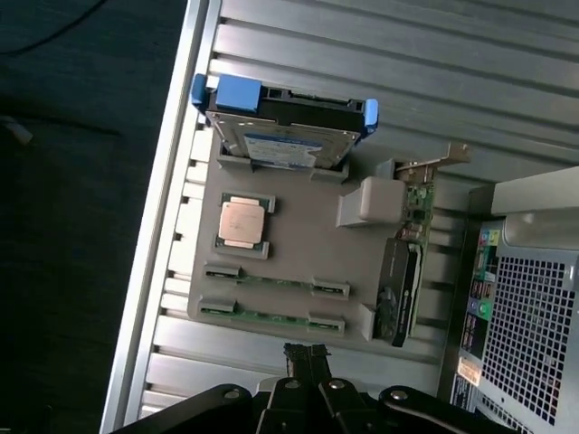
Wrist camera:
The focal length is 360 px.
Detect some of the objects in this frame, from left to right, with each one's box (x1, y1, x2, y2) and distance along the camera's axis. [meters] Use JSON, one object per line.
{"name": "gray plastic tray", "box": [188, 143, 397, 352], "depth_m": 0.370}
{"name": "hard drive", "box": [192, 75, 378, 169], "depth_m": 0.234}
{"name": "green RAM stick", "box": [200, 302, 344, 332], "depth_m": 0.354}
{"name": "green RAM stick", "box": [204, 264, 350, 299], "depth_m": 0.356}
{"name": "CPU processor", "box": [214, 193, 275, 259], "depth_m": 0.356}

